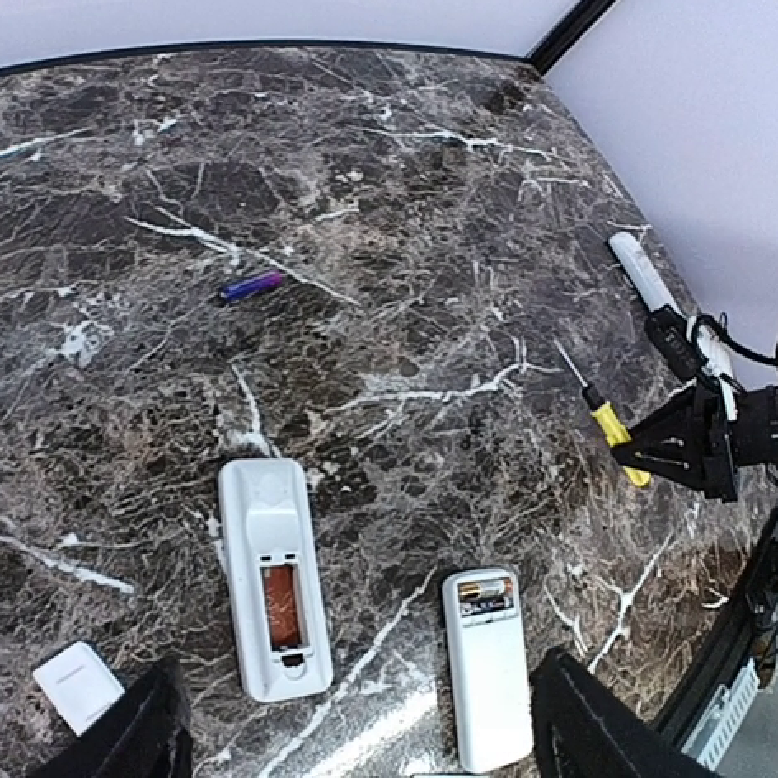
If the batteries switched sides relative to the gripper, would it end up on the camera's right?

no

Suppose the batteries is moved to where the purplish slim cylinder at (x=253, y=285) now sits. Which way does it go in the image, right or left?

left

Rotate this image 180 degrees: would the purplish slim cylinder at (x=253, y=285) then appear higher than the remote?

no

